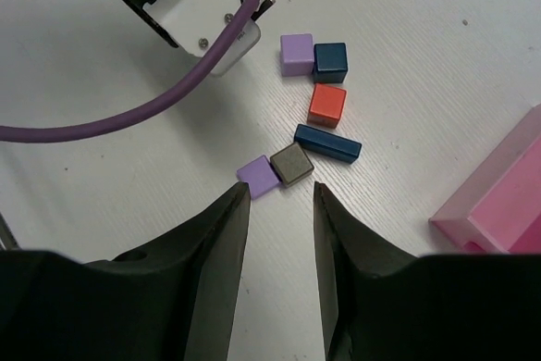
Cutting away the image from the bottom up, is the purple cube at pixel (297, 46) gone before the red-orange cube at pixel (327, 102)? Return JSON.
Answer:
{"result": "no"}
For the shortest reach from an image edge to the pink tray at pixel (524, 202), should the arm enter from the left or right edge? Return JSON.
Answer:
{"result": "right"}
